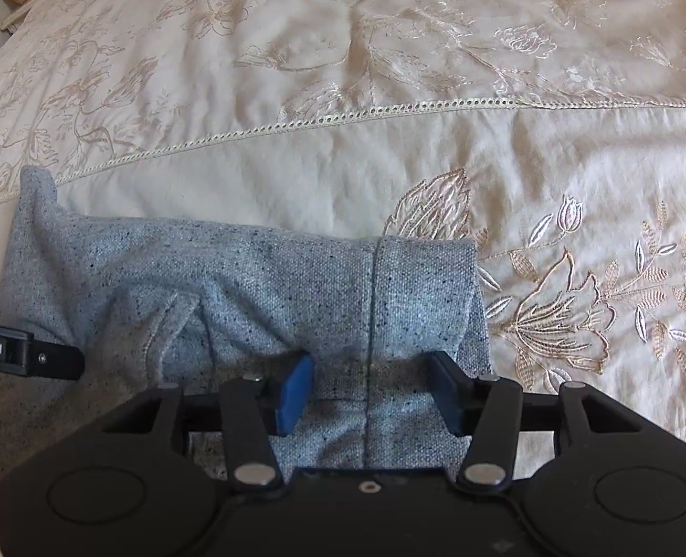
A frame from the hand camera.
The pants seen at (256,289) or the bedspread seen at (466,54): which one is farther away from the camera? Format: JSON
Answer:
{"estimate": "bedspread"}
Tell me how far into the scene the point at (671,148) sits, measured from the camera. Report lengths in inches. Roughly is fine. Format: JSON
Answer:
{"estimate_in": 7}
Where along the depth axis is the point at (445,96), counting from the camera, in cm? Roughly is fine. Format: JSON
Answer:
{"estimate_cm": 21}
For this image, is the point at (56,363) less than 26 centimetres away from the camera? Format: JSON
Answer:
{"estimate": true}
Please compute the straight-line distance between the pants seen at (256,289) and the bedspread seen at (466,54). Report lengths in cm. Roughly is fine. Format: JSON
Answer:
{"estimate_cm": 22}
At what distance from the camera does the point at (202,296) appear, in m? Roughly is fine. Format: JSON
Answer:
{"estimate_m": 0.14}
